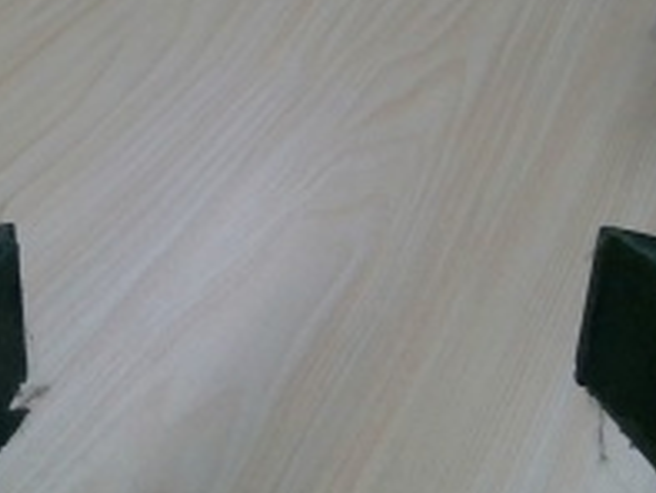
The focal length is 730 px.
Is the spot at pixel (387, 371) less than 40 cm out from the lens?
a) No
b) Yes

b) Yes

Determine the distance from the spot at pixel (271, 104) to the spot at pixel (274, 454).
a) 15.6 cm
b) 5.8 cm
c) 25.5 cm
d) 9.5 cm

a) 15.6 cm

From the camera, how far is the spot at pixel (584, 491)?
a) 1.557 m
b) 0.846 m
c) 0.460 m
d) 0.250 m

d) 0.250 m

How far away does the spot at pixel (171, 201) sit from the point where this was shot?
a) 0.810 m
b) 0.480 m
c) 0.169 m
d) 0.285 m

d) 0.285 m

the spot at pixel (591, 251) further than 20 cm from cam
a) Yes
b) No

a) Yes

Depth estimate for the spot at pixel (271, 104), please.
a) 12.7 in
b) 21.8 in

a) 12.7 in

